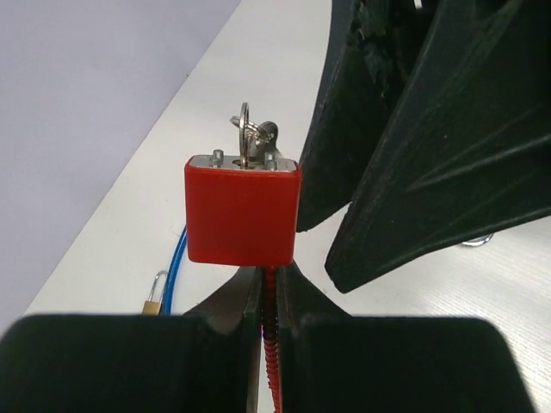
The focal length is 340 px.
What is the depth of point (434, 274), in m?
0.383
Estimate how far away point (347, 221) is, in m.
0.093
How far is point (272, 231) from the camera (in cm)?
9.7
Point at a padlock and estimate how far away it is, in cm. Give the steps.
Position in the image: (242, 198)
Edge pixels: (185, 182), (300, 186)
Apparent size = √((300 − 185)² + (186 − 182)²) = 115 px
Physical size ≈ 3.2 cm
Distance from the camera = focal length × physical size ÷ apparent size = 340 × 3.2 ÷ 115 = 9.5 cm
